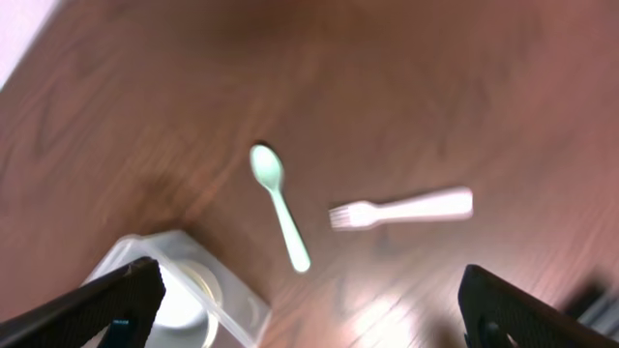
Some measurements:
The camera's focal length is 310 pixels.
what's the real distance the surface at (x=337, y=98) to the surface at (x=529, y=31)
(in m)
Roughly 0.215 m.
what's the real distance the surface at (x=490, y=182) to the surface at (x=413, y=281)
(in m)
Roughly 0.142 m.
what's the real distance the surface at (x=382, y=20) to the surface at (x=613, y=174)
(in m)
Roughly 0.293 m.
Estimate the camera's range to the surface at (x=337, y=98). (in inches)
14.5 in from the camera.
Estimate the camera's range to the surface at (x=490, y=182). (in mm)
344 mm, roughly.
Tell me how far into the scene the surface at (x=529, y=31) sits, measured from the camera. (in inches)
Depth: 13.0 in.
